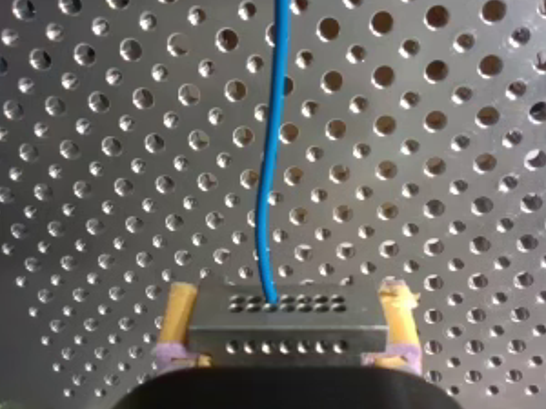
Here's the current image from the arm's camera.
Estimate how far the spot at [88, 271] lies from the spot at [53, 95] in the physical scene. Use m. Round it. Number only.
0.09

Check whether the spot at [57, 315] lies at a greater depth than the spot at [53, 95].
Yes.

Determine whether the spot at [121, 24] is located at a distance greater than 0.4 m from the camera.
No.

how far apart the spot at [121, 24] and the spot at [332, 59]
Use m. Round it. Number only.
0.08

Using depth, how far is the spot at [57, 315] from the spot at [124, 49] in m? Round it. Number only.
0.15

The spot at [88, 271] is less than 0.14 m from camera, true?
No.

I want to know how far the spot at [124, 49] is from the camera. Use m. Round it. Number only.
0.23

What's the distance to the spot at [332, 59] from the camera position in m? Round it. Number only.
0.22

